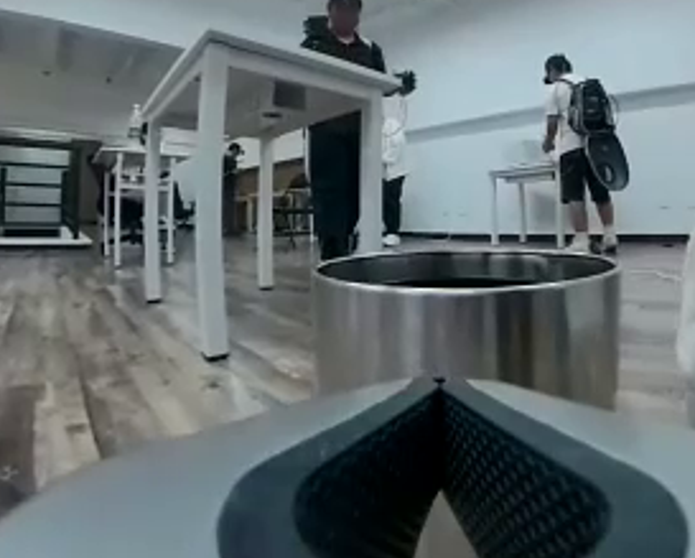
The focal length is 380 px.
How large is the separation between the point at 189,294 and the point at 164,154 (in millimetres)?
1267

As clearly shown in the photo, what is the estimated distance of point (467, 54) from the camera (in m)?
3.984

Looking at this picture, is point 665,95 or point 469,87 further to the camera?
point 469,87

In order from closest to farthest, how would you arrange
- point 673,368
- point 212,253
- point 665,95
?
point 673,368 < point 212,253 < point 665,95

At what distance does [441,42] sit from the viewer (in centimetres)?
423.3

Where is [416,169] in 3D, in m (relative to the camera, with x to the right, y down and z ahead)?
(0.918, -1.497, 5.072)

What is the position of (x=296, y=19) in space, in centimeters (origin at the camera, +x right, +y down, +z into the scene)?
(-83.2, -342.0, 450.7)

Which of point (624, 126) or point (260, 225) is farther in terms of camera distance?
point (624, 126)

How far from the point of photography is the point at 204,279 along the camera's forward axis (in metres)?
0.916

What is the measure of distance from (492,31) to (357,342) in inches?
188.44

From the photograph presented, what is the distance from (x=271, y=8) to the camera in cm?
426.4

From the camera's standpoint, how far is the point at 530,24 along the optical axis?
3.285 meters

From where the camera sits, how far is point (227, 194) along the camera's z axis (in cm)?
638.9

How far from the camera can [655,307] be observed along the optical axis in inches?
40.97

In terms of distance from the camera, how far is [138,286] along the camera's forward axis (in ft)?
6.109

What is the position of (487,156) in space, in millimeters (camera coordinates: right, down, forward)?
(1641, -1436, 4185)

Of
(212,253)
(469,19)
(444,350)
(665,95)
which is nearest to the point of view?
(444,350)

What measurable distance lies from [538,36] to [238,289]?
3.919 meters

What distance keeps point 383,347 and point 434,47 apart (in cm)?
521.5

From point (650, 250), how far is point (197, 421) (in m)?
3.078

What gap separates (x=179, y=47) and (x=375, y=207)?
3.904m

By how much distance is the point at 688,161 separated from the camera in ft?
8.241

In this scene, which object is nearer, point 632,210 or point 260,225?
point 260,225
